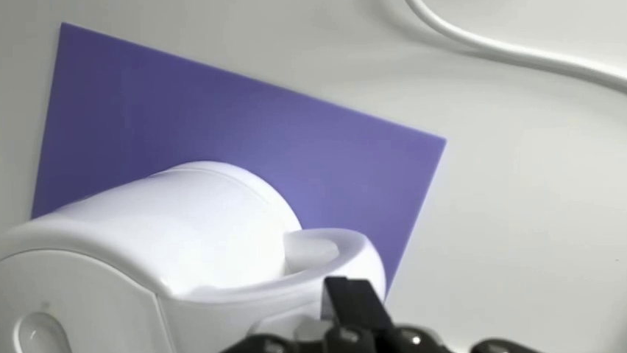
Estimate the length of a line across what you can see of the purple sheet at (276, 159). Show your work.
Real size ≈ 26.2 cm
Endpoints: (47, 119), (428, 187)
Size in the image = sqrt((428 - 47)^2 + (187 - 119)^2) = 387 px
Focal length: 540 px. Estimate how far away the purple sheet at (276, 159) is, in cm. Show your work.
Depth = focal length * real size / size in the image = 540 * 26.2 / 387 = 36.6 cm
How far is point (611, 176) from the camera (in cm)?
30.4
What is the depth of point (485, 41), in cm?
30.0
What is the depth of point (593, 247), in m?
0.316
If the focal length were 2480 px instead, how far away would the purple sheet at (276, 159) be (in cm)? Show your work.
Depth = focal length * real size / size in the image = 2480 * 26.2 / 387 = 167.9 cm
